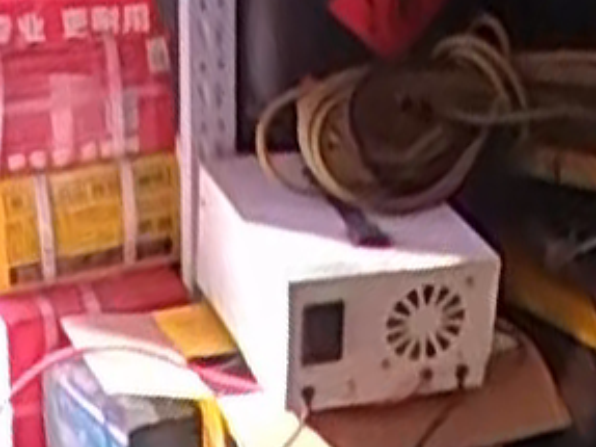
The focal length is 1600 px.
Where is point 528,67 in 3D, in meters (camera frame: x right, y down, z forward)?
(0.214, -0.144, 1.487)

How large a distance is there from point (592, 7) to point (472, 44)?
181mm

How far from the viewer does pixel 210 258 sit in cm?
156.5

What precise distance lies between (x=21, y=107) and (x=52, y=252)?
0.478 feet

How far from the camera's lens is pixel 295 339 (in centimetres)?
131.4

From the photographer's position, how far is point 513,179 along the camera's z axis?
1.47 meters

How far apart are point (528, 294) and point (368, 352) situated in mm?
215

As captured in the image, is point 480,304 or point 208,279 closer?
point 480,304

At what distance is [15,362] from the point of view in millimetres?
1492

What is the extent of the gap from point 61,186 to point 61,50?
137mm

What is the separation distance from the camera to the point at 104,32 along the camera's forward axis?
1.51 m

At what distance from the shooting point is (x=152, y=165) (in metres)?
1.60

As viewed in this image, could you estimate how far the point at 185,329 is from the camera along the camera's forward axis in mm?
1477

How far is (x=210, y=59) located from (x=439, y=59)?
0.22 meters

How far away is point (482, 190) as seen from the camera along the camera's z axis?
1.45m

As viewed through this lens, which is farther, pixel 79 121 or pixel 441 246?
pixel 79 121

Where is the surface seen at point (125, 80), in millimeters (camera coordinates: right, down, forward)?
(-165, -137, 1547)

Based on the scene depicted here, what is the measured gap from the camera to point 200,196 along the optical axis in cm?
157.2

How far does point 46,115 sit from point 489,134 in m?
0.42

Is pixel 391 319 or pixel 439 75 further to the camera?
pixel 439 75

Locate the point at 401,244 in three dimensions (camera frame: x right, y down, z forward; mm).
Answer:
(89, 18, 1372)
